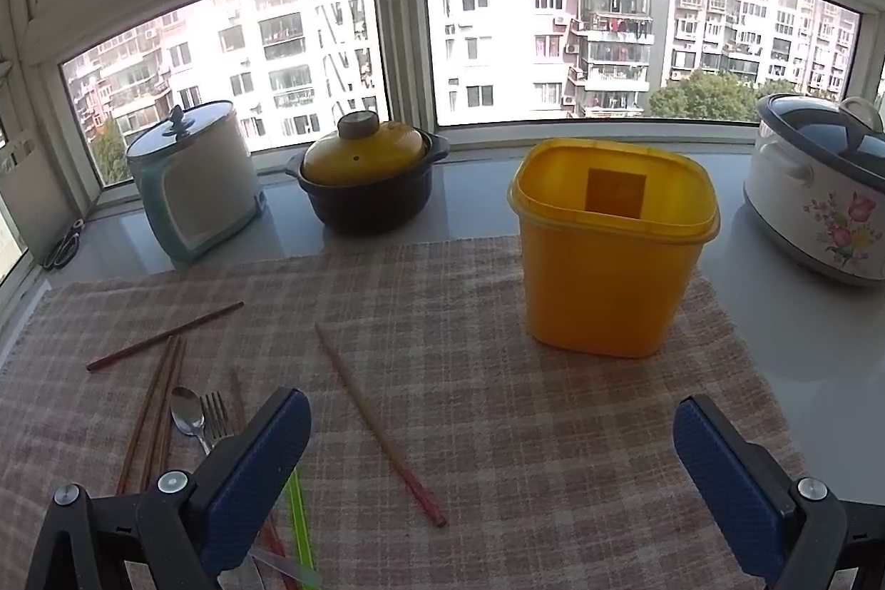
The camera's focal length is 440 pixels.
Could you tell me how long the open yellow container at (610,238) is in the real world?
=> Approx. 17.2 cm
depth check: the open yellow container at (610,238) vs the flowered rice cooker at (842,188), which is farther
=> The flowered rice cooker
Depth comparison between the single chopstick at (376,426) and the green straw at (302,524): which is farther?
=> The single chopstick
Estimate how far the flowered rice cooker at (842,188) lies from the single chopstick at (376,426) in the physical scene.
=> Approx. 47.8 cm
